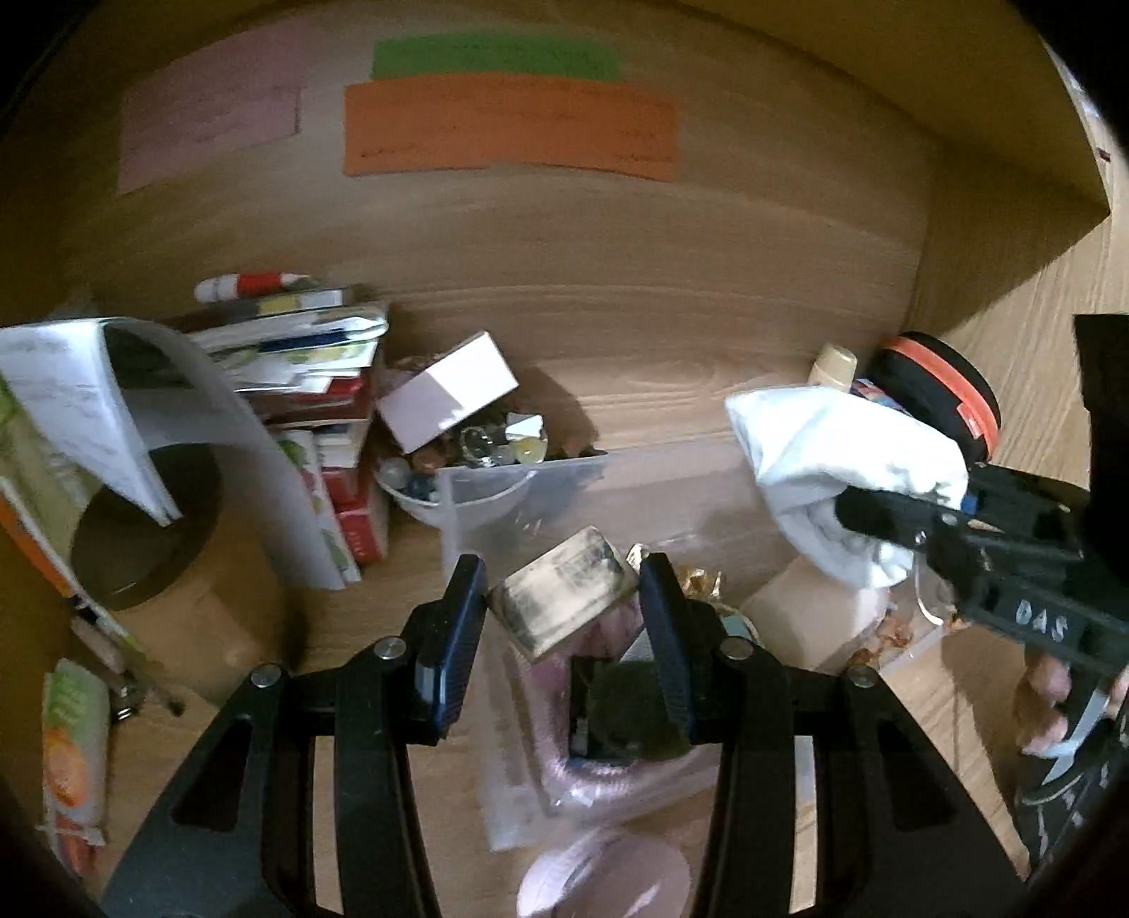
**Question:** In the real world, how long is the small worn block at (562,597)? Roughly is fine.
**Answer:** Best guess, 38 millimeters.

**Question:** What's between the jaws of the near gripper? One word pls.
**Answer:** Block

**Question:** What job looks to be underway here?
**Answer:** Small items are being moved into or out of a clear plastic bin with two grippers.

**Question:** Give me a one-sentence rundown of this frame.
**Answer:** A wooden shelf or cubby holds a clear plastic bin, a stack of papers and boxes, a bowl of small items and a brown container, with black gripper jaws in front and a second gripper at the right.

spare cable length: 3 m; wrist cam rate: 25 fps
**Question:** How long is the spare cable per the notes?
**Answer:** The spare cable is 3 m long.

